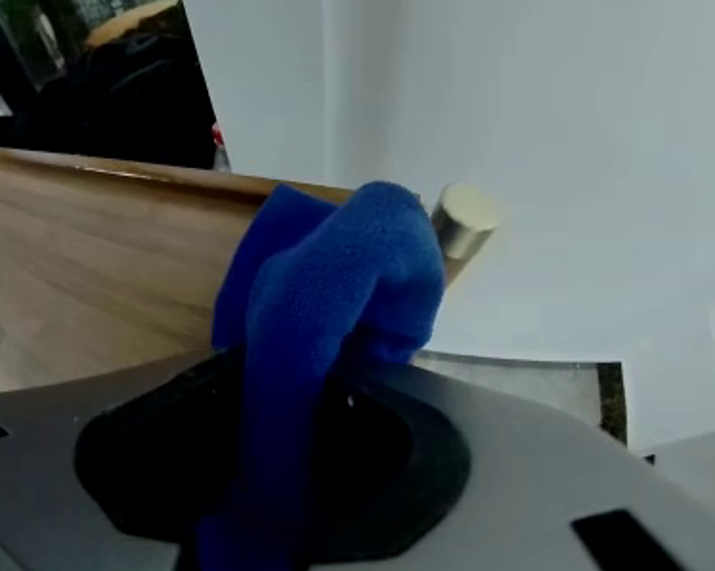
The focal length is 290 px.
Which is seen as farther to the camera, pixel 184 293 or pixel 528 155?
pixel 528 155

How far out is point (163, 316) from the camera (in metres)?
0.12

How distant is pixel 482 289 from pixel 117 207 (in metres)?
0.45

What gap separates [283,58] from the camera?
144 mm

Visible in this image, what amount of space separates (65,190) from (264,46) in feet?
0.60

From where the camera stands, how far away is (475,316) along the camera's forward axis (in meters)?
0.52

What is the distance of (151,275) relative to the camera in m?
0.12

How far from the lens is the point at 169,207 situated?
13.8 centimetres

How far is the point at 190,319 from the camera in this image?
11.9cm

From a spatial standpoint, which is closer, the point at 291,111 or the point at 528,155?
the point at 291,111

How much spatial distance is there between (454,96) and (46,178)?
332 mm

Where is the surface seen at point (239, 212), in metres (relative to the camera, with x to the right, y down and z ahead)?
(-0.062, -0.037, 0.141)

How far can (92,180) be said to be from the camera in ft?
0.46

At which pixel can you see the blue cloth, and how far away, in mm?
(325, 283), 86 mm

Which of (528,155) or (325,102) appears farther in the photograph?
(528,155)

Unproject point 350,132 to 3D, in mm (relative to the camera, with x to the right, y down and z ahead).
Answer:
(-1, -120, 211)

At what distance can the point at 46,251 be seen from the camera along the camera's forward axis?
0.12m
